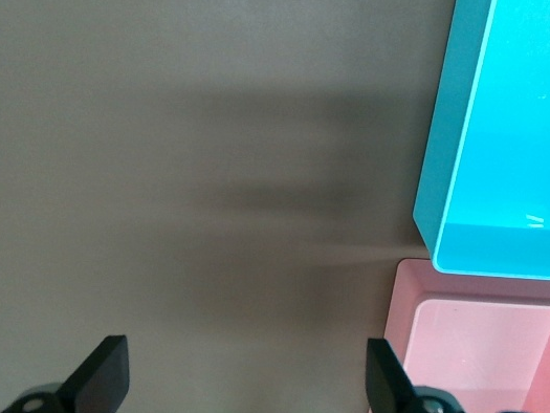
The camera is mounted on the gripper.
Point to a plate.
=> not in the image
What is the depth value of the blue bin @ [464, 135]?
=> 0.346 meters
